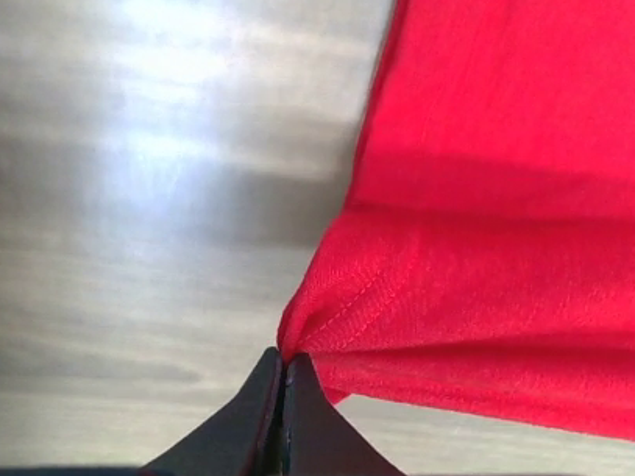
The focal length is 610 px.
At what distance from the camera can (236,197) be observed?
0.192 meters

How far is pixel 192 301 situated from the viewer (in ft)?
0.677

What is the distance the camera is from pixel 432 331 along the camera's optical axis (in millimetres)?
190

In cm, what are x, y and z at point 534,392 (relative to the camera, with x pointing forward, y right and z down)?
(20.3, 7.3, 5.2)

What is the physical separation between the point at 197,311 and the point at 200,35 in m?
0.089

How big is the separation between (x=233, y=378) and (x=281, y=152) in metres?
0.086

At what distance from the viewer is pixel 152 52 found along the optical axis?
0.572 ft

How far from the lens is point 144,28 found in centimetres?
17.2

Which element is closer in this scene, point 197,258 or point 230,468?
point 230,468

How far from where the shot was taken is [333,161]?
0.621 feet

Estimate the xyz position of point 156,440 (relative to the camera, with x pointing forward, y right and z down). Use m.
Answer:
(0.230, -0.062, 0.079)

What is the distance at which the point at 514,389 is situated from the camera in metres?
0.202

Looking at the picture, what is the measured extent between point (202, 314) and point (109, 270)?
34 millimetres

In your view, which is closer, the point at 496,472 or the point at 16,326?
the point at 16,326

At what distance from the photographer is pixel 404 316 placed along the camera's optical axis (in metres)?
0.187

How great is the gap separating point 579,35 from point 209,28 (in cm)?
10.2

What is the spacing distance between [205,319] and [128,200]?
48 millimetres

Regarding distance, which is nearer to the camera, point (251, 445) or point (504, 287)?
point (251, 445)

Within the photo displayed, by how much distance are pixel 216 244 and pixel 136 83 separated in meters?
0.054

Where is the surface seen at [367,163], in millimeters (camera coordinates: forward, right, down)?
(186, 15, -22)

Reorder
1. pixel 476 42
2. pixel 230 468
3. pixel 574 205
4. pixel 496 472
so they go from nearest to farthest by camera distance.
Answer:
1. pixel 230 468
2. pixel 476 42
3. pixel 574 205
4. pixel 496 472

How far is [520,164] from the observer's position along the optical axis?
0.617 feet

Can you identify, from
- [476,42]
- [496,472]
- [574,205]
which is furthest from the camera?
[496,472]
